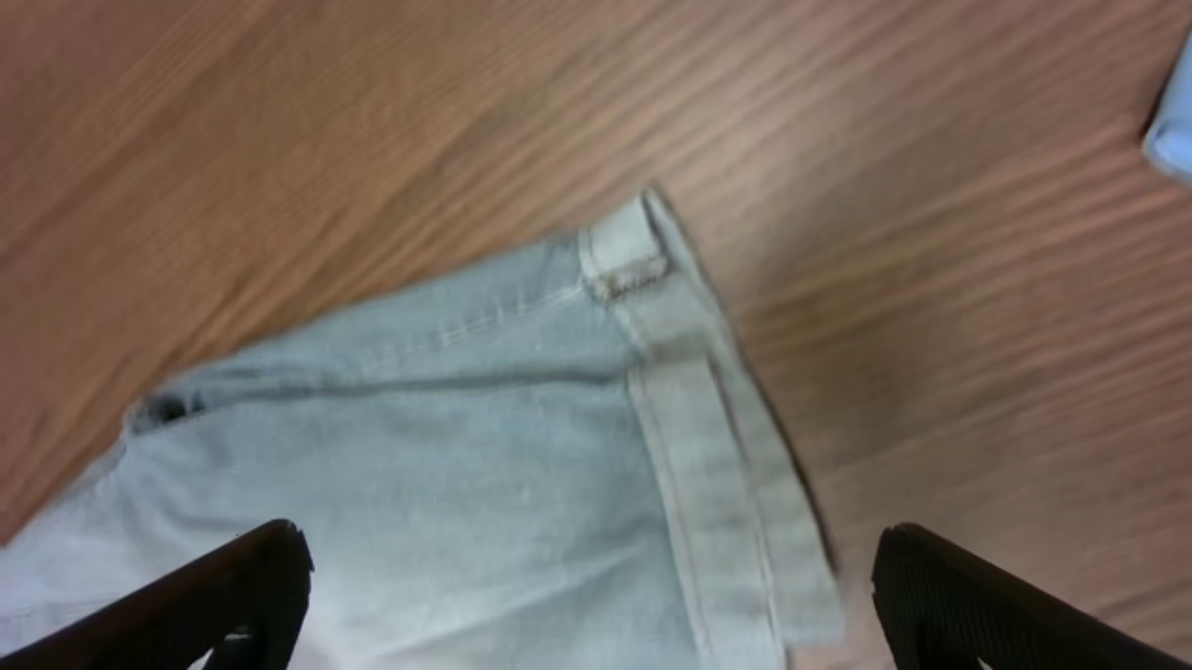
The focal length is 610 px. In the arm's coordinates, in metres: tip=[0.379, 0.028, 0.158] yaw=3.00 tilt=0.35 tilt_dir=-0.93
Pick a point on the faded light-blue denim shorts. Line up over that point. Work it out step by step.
Faded light-blue denim shorts: pixel (503, 430)
Where the gripper would land: (691, 349)
Gap right in the image ~ -0.085 m
Gap up in the image ~ -0.046 m
Image right, in the arm's axes = (cos(yaw), sin(yaw)) = (cos(3.00), sin(3.00)) = (-0.990, 0.141)
Image up, in the arm's axes = (-sin(yaw), cos(yaw)) = (-0.141, -0.990)
Move = gap right * image right + gap up * image up = -0.085 * (-0.990, 0.141) + (-0.046) * (-0.141, -0.990) = (0.091, 0.034) m
Target = tip + move = (0.379, 0.028) + (0.091, 0.034) = (0.470, 0.062) m
Length of the move = sqrt(0.091**2 + 0.034**2) = 0.097 m
Lined up before moving (within 0.02 m)? 0.097 >= 0.02, so no
